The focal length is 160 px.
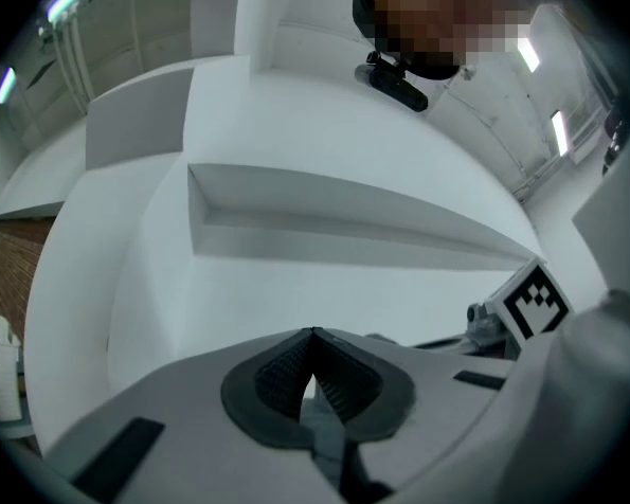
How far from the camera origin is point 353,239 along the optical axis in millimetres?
475

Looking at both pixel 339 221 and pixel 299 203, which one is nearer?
pixel 299 203

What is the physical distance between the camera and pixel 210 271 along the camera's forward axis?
1.105 feet

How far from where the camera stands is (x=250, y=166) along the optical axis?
298mm

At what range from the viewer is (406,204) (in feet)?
1.378

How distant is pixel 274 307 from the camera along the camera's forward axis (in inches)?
13.59

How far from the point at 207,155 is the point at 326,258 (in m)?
0.384

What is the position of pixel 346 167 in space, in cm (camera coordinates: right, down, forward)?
(7.7, -20.2, 35.5)

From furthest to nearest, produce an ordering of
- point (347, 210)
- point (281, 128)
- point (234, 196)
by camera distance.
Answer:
1. point (347, 210)
2. point (234, 196)
3. point (281, 128)

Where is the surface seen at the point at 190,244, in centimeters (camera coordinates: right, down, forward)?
(-29.7, -2.0, 32.0)

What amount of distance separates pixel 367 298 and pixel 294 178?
352 mm

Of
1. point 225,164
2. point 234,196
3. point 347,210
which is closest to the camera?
point 225,164

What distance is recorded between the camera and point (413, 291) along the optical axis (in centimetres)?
45.9

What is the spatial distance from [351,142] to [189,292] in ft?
1.792

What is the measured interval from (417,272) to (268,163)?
550 mm

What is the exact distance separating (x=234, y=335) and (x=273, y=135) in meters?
0.461

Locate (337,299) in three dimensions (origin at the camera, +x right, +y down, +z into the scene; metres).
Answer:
(0.056, 0.118, 0.390)

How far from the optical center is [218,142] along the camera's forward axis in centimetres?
28.1

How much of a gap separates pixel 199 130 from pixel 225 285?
0.368 meters

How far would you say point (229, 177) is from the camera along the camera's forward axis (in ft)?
1.030

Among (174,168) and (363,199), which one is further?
(363,199)

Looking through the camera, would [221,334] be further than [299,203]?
No

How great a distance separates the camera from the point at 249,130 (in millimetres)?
302
